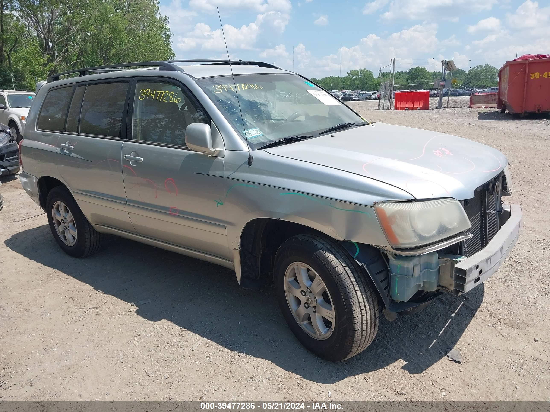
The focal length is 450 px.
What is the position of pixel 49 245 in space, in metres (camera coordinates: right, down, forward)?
(-2.84, 0.50, 5.62)

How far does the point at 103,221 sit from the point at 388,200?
3153 mm

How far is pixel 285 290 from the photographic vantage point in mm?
3188

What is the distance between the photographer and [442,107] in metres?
29.8

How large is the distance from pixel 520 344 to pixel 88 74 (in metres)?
4.87

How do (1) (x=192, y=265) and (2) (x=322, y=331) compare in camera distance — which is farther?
(1) (x=192, y=265)

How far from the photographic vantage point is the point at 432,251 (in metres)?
2.64

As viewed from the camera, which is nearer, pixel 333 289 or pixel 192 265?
pixel 333 289

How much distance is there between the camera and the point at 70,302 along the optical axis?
4.14m

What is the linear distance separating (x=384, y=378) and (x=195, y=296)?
190cm

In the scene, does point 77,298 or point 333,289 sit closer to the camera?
point 333,289

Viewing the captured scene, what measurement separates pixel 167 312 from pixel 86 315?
72 centimetres

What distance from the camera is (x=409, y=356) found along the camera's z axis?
308cm

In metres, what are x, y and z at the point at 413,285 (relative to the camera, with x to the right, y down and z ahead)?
(0.83, 0.48, 2.67)

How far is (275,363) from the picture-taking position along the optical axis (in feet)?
10.1

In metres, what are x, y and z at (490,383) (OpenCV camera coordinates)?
(1.34, 1.11, 2.77)

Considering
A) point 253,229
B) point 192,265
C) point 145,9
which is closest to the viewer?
point 253,229

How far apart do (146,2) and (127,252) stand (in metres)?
50.1

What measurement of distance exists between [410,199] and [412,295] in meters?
0.59

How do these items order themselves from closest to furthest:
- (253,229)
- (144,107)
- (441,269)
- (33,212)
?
(441,269) < (253,229) < (144,107) < (33,212)

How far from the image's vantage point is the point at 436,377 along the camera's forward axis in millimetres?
2855

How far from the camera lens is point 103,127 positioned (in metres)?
4.37

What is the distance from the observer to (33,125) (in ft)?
17.1
